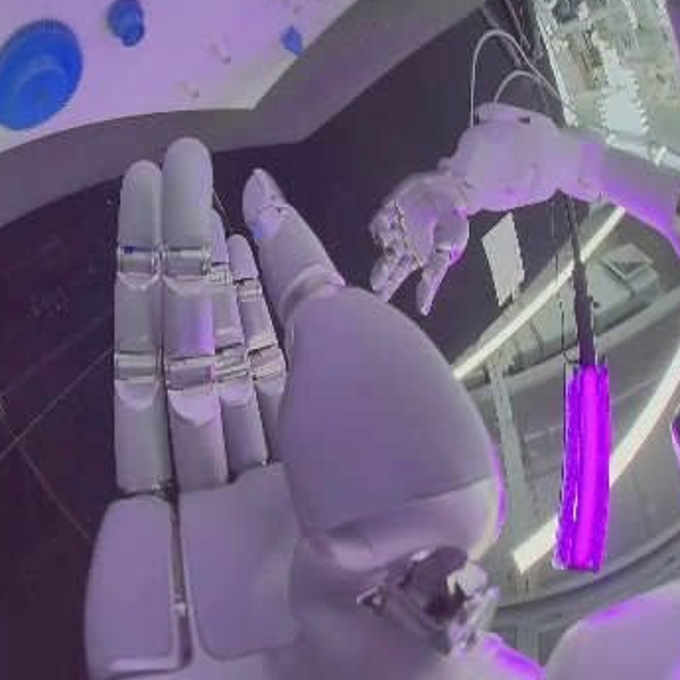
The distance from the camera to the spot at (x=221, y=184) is 0.823 m.
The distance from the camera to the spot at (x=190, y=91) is 0.188 m.
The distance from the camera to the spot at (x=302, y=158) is 0.842 m.
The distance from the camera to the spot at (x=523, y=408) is 2.631 m.
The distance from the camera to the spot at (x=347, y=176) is 0.873 m.
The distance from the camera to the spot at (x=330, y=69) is 0.362 m.
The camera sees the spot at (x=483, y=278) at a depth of 1.131 m.
